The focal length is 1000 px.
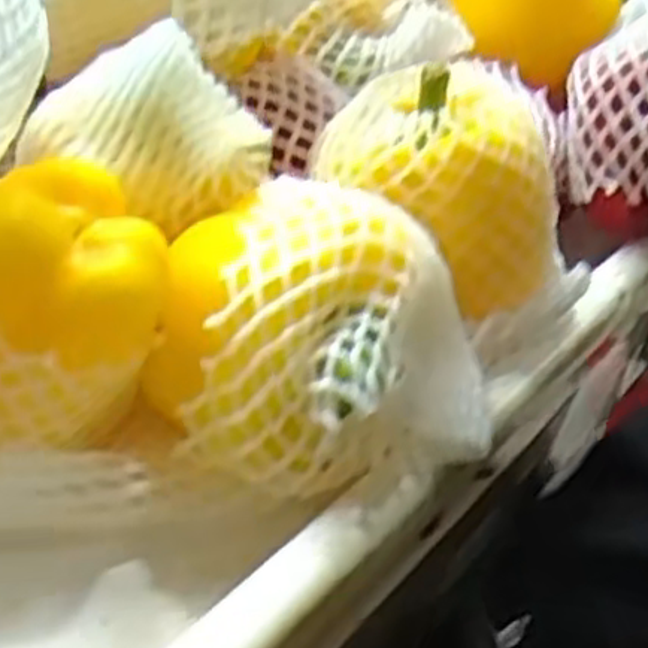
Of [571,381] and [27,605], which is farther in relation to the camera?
[571,381]

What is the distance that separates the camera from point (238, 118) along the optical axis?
0.339 metres

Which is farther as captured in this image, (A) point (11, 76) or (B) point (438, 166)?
(B) point (438, 166)

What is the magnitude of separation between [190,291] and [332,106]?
159 mm

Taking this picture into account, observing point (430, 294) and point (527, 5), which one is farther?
point (527, 5)

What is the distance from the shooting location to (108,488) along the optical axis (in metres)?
0.309

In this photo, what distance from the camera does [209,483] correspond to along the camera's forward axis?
12.74 inches

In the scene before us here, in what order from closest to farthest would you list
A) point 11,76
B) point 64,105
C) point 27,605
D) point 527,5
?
point 11,76
point 27,605
point 64,105
point 527,5

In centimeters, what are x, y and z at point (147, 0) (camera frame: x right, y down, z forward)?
(-6.7, -12.2, 37.4)

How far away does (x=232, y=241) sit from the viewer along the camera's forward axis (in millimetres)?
311

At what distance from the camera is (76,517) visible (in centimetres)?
31.0

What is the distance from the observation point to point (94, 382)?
291mm

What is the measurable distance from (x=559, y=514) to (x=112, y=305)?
0.207 m

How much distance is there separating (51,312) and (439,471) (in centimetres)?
13.3

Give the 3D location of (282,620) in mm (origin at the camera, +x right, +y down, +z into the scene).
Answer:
(-11, 78, 268)

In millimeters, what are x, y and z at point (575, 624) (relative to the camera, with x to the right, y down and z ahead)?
(95, 114, 386)

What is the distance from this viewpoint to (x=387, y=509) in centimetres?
30.9

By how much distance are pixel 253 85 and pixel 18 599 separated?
0.232 metres

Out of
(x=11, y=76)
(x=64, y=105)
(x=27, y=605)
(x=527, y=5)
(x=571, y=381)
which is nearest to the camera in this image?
(x=11, y=76)

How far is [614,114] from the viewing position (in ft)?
1.510

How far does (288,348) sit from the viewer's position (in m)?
0.294

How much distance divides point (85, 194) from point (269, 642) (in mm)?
140

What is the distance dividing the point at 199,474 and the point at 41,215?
0.097 meters
